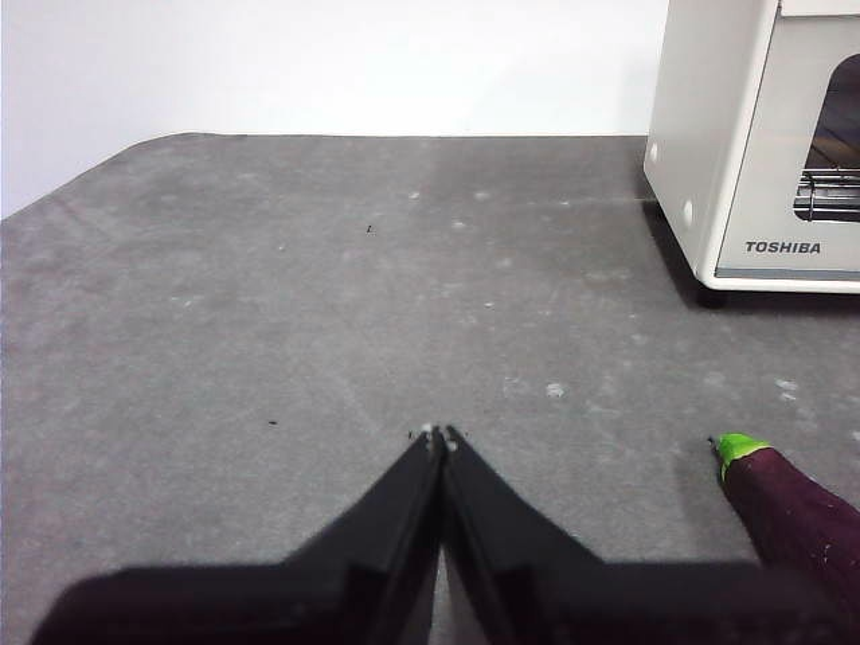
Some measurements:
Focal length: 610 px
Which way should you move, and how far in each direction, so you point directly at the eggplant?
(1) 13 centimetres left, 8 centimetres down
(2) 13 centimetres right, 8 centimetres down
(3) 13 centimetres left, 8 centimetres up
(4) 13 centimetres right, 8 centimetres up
2
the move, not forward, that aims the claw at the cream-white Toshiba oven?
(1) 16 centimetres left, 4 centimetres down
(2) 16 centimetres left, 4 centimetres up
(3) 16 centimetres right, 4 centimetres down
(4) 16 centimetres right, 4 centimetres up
4
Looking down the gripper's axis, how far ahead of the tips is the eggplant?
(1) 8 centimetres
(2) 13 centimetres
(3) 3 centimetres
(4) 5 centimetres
1
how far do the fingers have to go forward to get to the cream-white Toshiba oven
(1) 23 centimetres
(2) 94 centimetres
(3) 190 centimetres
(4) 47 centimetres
1
